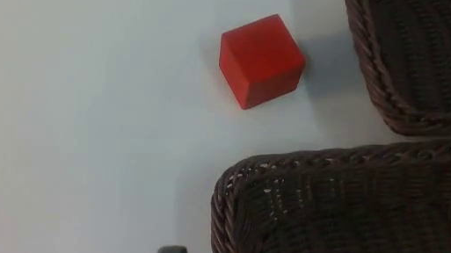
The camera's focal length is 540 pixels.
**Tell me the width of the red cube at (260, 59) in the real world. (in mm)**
Somewhere near 66 mm.

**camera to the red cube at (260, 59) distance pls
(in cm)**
That's 40.9 cm.

